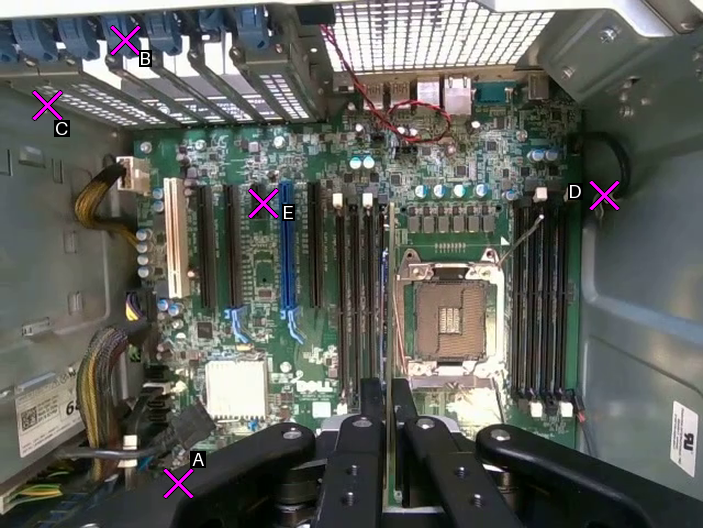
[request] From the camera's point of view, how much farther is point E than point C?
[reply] about 6.2 centimetres
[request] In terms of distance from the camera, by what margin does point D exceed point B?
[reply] about 8.0 centimetres
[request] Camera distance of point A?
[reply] about 8.2 centimetres
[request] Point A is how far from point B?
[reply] about 19.4 centimetres
